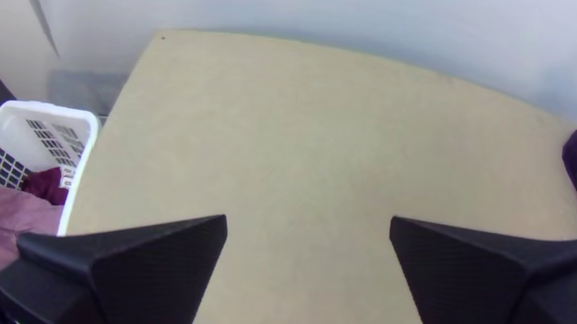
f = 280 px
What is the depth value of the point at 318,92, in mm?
Approx. 443 mm
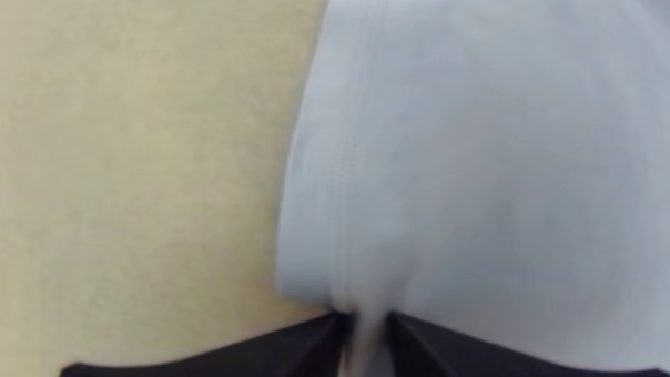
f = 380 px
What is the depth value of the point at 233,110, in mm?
Approx. 117 mm
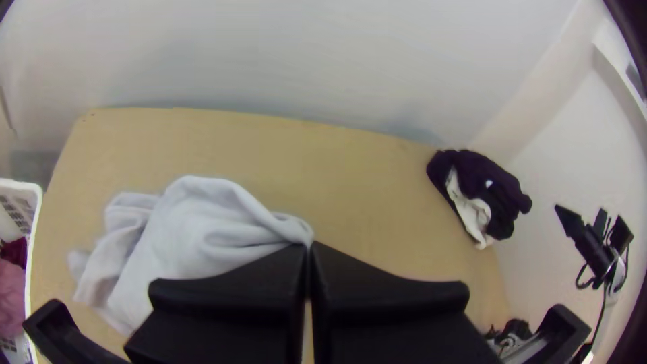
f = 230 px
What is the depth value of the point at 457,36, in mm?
Approx. 443 mm
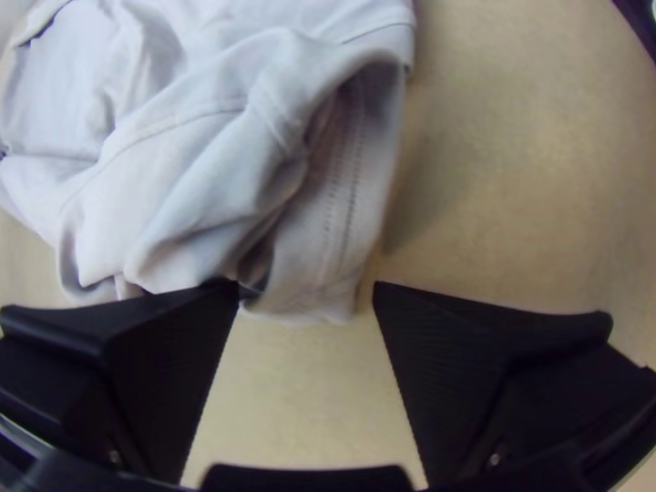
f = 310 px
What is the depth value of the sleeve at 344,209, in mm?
Approx. 99 mm
